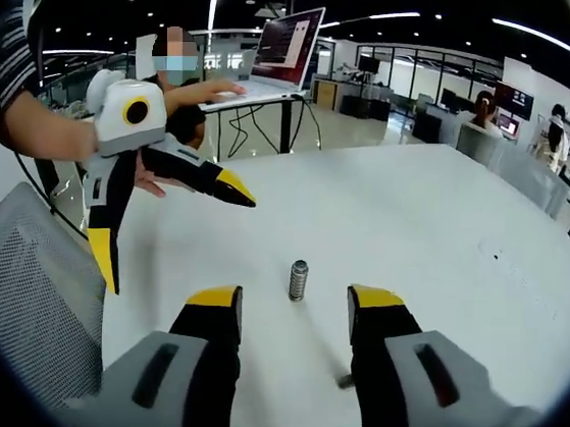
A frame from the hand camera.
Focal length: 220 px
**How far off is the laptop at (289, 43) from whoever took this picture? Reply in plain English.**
In this image, the depth of the laptop at (289, 43) is roughly 0.491m.

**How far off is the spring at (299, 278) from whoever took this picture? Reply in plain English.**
In this image, the depth of the spring at (299, 278) is roughly 0.201m.

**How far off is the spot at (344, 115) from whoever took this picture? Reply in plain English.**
In this image, the depth of the spot at (344, 115) is roughly 4.221m.

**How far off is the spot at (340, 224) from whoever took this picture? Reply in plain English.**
In this image, the depth of the spot at (340, 224) is roughly 0.349m.

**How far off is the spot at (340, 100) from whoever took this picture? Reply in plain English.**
In this image, the depth of the spot at (340, 100) is roughly 4.264m.

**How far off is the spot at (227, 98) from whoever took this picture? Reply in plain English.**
In this image, the depth of the spot at (227, 98) is roughly 0.455m.

